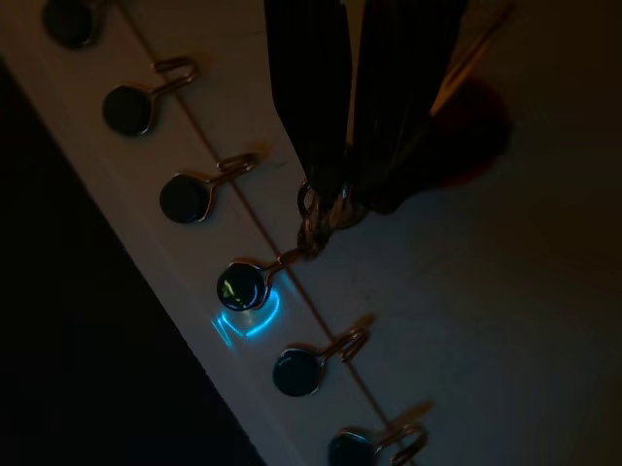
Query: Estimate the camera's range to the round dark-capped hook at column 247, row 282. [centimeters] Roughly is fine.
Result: 16 centimeters
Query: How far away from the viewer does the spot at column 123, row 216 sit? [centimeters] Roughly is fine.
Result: 17 centimeters
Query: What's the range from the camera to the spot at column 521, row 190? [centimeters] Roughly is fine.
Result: 15 centimeters
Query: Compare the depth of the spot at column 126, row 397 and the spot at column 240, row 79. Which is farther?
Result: The spot at column 126, row 397
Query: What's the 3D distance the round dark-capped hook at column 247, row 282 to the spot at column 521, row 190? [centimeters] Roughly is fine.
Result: 11 centimeters
